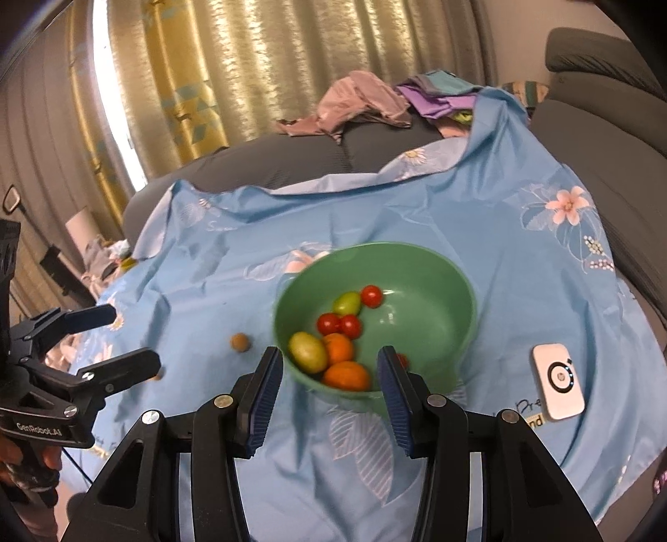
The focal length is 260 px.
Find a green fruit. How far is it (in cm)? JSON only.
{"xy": [307, 349], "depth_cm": 23.8}
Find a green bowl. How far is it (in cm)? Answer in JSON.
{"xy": [425, 317], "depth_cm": 29.6}
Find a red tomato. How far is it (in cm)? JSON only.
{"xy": [371, 294], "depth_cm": 32.7}
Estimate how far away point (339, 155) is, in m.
0.615
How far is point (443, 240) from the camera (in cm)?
42.3
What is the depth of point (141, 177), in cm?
87.3
